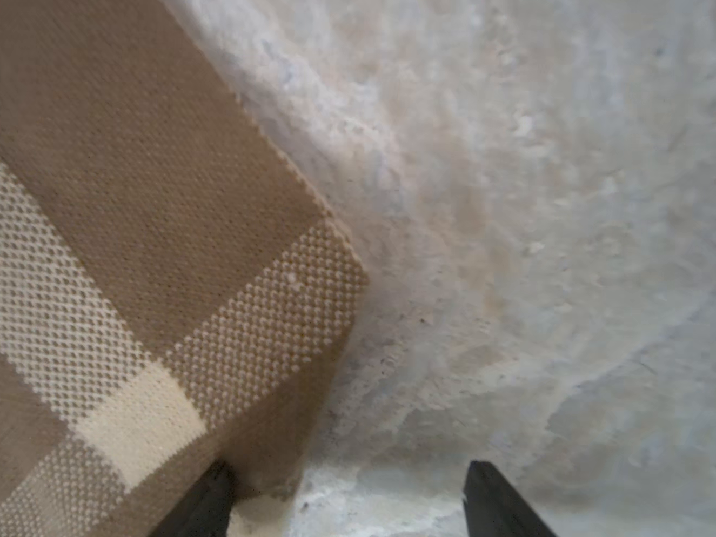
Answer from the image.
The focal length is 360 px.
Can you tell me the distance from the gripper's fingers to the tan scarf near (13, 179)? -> I estimate 4.2 inches.
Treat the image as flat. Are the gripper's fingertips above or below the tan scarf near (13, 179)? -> In the image, the gripper's fingertips are below the tan scarf near (13, 179).
